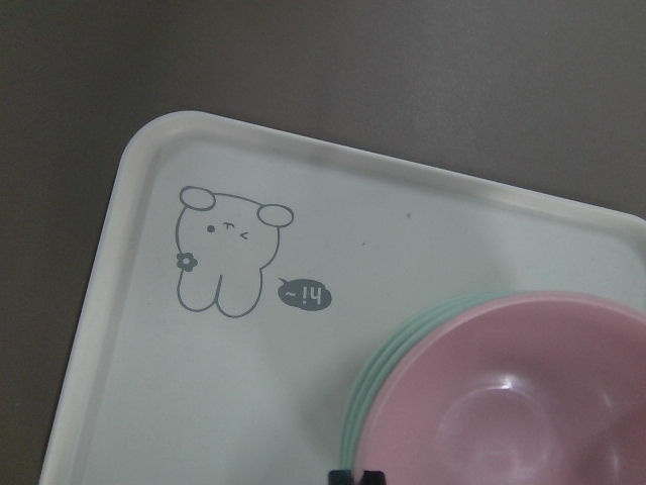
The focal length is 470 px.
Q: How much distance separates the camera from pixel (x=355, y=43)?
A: about 10.3 inches
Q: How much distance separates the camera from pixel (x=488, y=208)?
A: about 10.3 inches
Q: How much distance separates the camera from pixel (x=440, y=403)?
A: about 8.2 inches
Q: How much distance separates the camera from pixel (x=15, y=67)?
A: about 9.4 inches
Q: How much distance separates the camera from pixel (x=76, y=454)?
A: about 8.7 inches
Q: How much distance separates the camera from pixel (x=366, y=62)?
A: about 10.3 inches
